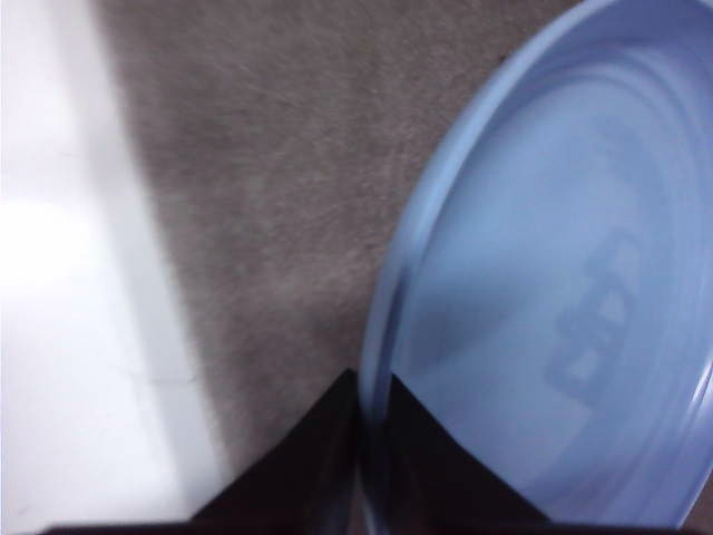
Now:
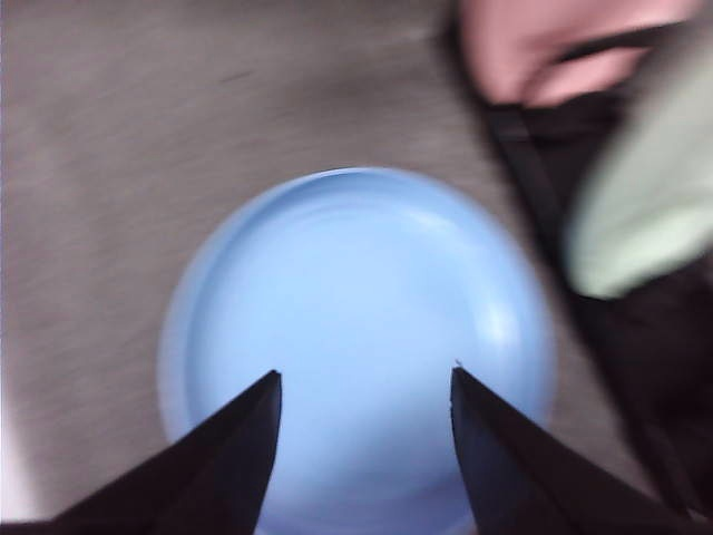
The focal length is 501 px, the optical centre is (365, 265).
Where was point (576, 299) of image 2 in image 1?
out of view
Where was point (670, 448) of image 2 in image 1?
out of view
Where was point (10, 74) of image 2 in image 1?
out of view
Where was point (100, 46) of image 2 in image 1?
out of view
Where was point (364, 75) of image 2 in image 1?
out of view
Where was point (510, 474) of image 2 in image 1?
on the gripper
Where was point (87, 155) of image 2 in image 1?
out of view
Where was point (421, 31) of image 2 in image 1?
out of view
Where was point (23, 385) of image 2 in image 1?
[167, 176]
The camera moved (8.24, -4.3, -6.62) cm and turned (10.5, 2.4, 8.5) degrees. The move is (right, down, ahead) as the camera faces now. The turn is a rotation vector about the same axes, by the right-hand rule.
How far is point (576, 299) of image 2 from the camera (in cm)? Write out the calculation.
In image 1: out of view, so can't triangulate
Depth ≈ 32.0 cm
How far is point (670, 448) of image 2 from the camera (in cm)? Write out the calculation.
In image 1: out of view, so can't triangulate
Depth ≈ 30.0 cm
